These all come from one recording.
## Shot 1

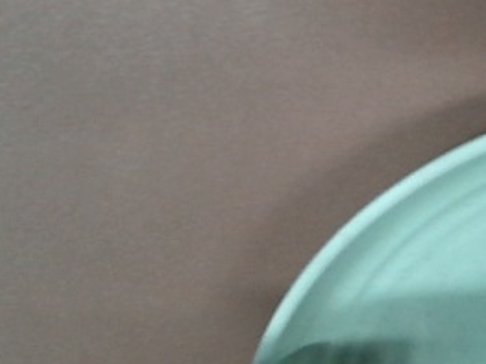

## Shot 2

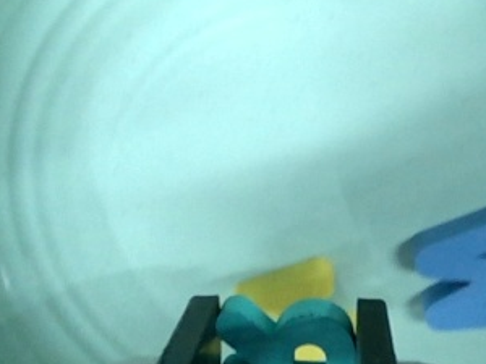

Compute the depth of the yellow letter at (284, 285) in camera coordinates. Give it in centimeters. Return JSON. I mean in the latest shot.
{"estimate_cm": 18.7}
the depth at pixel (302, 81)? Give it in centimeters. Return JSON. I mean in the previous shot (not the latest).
{"estimate_cm": 16.3}
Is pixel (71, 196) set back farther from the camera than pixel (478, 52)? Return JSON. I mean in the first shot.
{"estimate": true}
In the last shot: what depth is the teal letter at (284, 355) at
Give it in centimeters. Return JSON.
{"estimate_cm": 15.3}
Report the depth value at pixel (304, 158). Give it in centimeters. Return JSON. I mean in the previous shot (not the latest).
{"estimate_cm": 16.8}
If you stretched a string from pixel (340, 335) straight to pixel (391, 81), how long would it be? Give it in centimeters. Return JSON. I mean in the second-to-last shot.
{"estimate_cm": 6.1}
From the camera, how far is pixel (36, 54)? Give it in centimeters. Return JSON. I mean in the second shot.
{"estimate_cm": 16.4}
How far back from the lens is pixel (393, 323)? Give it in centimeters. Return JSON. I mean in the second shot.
{"estimate_cm": 19.2}
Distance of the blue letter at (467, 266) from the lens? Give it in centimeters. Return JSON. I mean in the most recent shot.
{"estimate_cm": 17.4}
